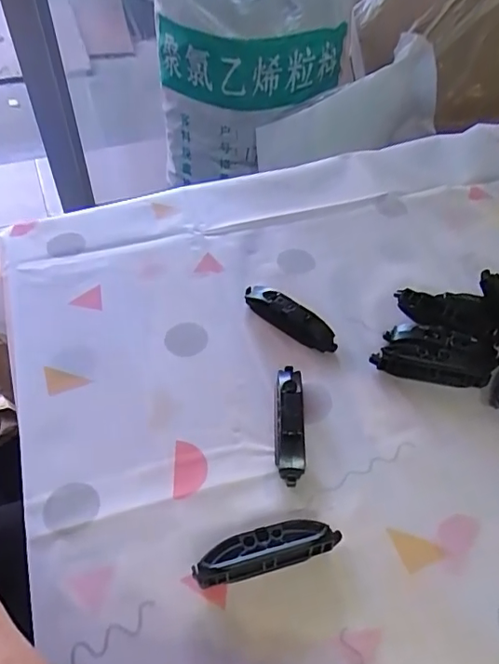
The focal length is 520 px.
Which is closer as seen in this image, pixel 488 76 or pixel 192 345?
pixel 192 345

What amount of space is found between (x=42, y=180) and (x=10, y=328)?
112.3cm

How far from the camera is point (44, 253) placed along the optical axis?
437mm

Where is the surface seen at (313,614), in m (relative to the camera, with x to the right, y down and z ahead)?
(0.034, 0.151, 0.279)

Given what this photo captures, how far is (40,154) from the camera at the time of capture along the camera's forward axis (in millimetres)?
1428

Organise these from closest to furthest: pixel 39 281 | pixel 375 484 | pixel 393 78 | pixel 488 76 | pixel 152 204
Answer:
pixel 375 484 → pixel 39 281 → pixel 152 204 → pixel 393 78 → pixel 488 76

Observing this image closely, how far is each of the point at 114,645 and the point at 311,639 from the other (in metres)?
0.10

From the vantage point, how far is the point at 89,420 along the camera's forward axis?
34.9cm

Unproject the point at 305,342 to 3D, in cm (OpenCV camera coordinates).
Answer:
(4.2, 0.8, 38.6)

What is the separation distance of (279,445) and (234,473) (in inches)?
1.31

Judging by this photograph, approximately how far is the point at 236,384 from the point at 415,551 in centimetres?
15.4

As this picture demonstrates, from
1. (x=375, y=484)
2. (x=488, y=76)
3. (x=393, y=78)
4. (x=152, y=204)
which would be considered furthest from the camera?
(x=488, y=76)

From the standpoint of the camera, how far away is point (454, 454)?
34.2cm

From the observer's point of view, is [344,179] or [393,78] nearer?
[344,179]

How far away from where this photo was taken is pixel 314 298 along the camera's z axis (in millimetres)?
410

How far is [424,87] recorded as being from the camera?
83.0 cm

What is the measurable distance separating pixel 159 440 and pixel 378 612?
0.16 m

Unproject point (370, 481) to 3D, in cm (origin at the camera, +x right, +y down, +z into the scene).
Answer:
(7.4, 9.1, 32.0)

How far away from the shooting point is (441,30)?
87.6cm

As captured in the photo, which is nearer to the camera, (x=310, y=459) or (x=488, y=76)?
(x=310, y=459)

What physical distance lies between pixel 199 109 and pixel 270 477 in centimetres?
75.4

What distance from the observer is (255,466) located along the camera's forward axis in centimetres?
33.0

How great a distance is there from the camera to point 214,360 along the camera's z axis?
0.38 meters
